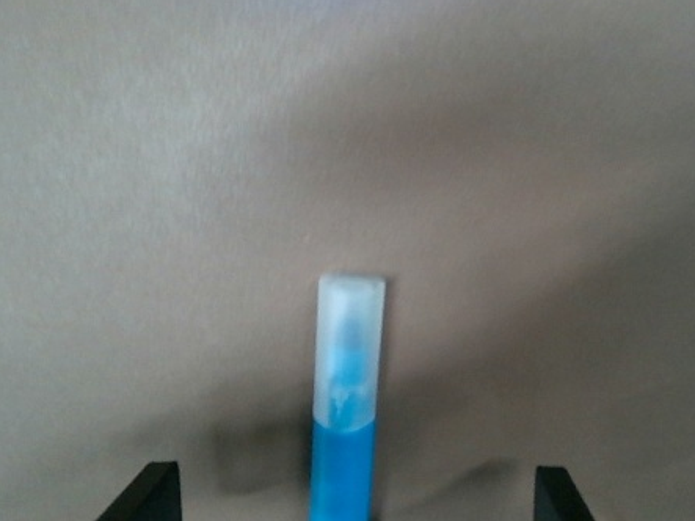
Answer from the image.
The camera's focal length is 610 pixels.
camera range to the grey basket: Grey basket not visible
the blue marker observed depth: 15.1 centimeters
pixel x=145, y=18 depth: 14.1 centimeters
